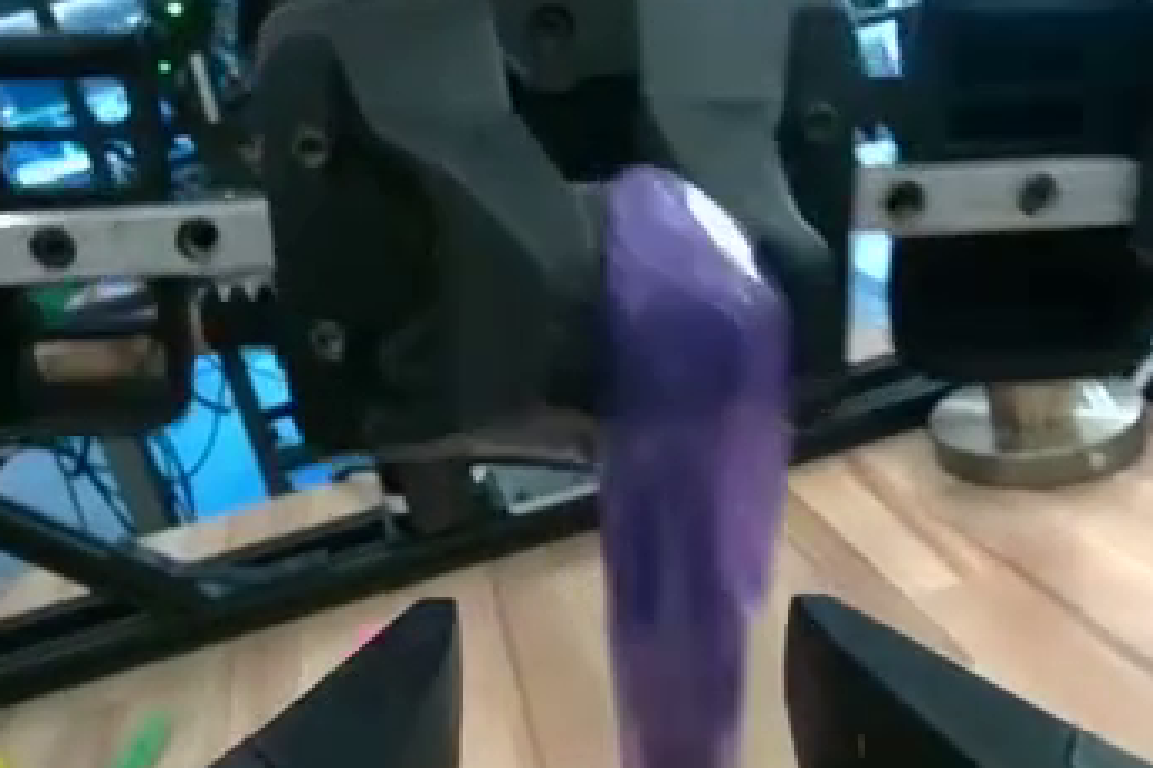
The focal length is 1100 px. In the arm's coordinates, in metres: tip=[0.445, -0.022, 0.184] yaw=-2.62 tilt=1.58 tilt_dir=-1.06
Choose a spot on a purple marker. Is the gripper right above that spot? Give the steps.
Purple marker: pixel (698, 343)
Where the gripper would land: (645, 652)
Offset right in the picture ≈ 0.010 m
Offset up in the picture ≈ -0.022 m (measured parallel to the ground, though from here the point appears above the landing spot)
Picture right, in the arm's axes = (cos(yaw), sin(yaw)) = (cos(-2.62), sin(-2.62)) = (-0.867, -0.498)
Picture up, in the arm's axes = (-sin(yaw), cos(yaw)) = (0.498, -0.867)
Move = offset right · picture right + offset up · picture up = 0.010 · (-0.867, -0.498) + (-0.022) · (0.498, -0.867) = (-0.020, 0.014) m
New position = tip + move = (0.445, -0.022) + (-0.020, 0.014) = (0.425, -0.008) m
Distance to move = √((-0.020)² + 0.014²) = 0.024 m
Lined up (within 0.02 m)? 0.024 ≥ 0.02, so no
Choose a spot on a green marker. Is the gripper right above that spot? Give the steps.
Green marker: pixel (132, 766)
Where the gripper would land: (645, 652)
Offset right in the picture ≈ -0.245 m
Offset up in the picture ≈ 0.308 m (measured parallel to the ground, though from here the point appears below the landing spot)
Picture right, in the arm's axes = (cos(yaw), sin(yaw)) = (cos(-2.62), sin(-2.62)) = (-0.867, -0.498)
Picture up, in the arm's axes = (-sin(yaw), cos(yaw)) = (0.498, -0.867)
Move = offset right · picture right + offset up · picture up = -0.245 · (-0.867, -0.498) + 0.308 · (0.498, -0.867) = (0.366, -0.145) m
New position = tip + move = (0.445, -0.022) + (0.366, -0.145) = (0.811, -0.167) m
Distance to move = √(0.366² + (-0.145)²) = 0.394 m
Lined up (within 0.02 m)? 0.394 ≥ 0.02, so no
